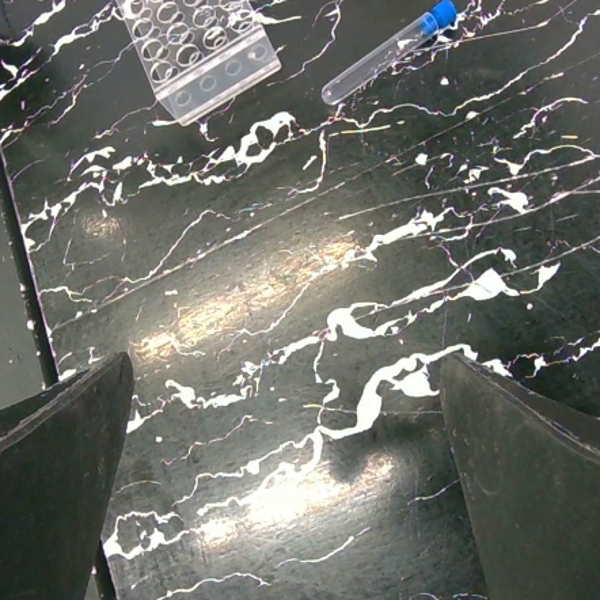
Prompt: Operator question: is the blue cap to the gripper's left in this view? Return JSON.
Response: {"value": false}

